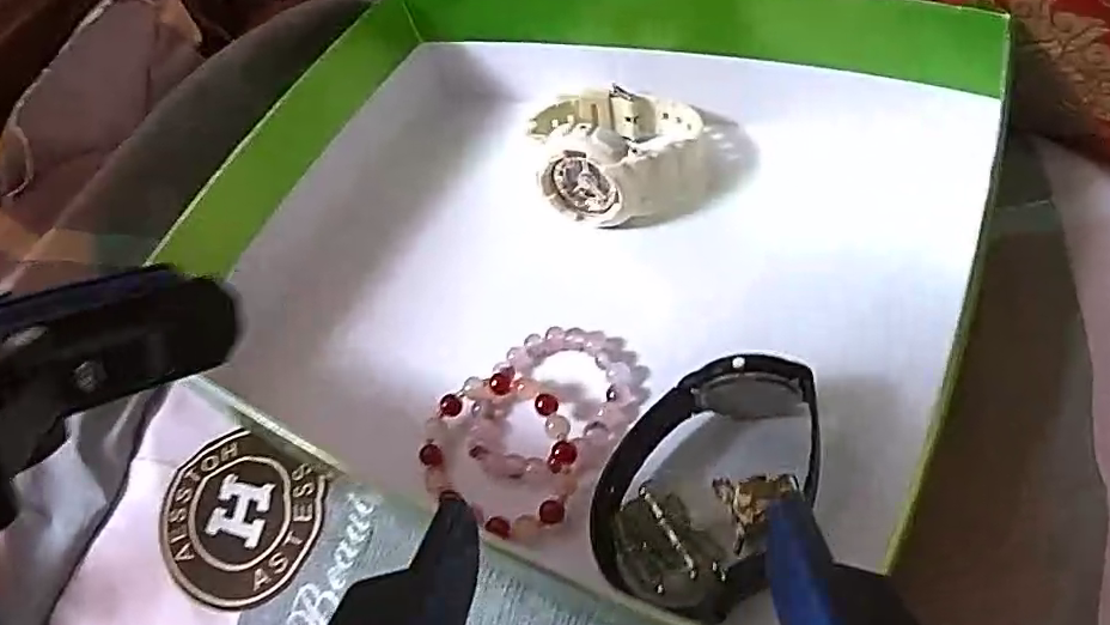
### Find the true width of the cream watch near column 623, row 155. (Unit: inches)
about 2.5 in

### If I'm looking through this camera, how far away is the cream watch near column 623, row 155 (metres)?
about 0.255 m

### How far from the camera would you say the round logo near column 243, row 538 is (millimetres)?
about 241 mm

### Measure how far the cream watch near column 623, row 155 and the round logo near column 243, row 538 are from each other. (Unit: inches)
about 7.9 in

